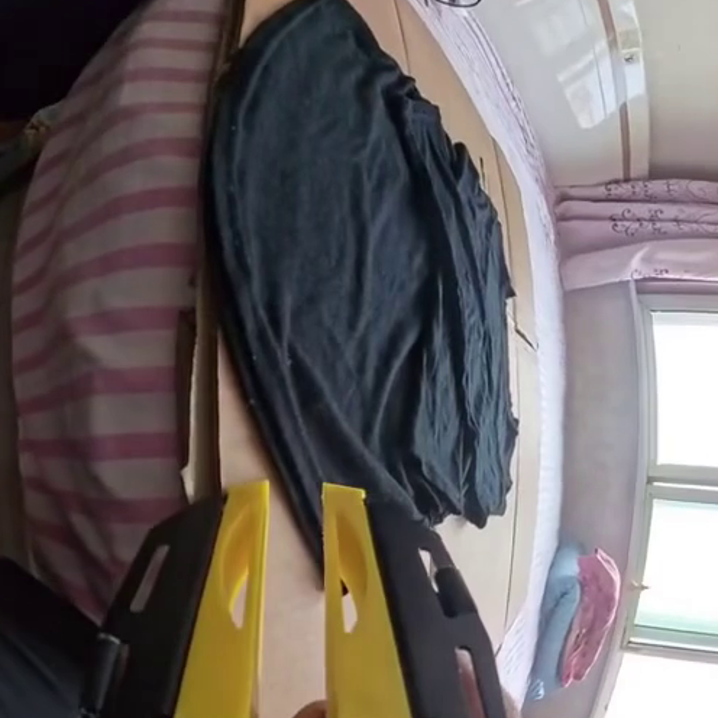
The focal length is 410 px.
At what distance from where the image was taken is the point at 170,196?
0.261m

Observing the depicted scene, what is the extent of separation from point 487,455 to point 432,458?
0.883 feet

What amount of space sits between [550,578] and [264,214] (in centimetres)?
240.3

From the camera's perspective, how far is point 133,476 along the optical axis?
228 mm

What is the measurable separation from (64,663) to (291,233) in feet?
1.054

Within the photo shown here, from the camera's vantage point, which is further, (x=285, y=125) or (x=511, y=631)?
(x=511, y=631)

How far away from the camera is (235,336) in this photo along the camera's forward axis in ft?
0.769

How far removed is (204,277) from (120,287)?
0.070 metres

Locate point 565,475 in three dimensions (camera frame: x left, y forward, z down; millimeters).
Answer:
(-1506, 2686, 734)

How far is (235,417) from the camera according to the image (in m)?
0.226

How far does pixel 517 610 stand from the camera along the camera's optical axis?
1077 mm

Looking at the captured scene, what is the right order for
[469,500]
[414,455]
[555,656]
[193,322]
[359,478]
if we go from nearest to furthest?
[193,322], [359,478], [414,455], [469,500], [555,656]

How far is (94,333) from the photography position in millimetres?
250

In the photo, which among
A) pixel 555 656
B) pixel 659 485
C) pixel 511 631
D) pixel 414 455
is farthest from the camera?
pixel 659 485

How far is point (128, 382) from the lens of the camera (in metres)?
0.240

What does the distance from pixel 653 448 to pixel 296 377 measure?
10.896ft

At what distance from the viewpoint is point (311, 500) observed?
25.1 cm

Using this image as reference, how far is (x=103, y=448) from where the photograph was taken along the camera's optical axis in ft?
0.767

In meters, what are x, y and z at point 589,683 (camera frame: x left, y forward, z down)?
(-1.964, 2.227, 2.293)

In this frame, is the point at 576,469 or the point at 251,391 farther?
the point at 576,469

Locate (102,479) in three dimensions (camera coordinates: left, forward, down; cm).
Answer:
(17.4, 23.0, 7.2)

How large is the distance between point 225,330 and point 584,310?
3.105 metres

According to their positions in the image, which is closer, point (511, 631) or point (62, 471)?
point (62, 471)
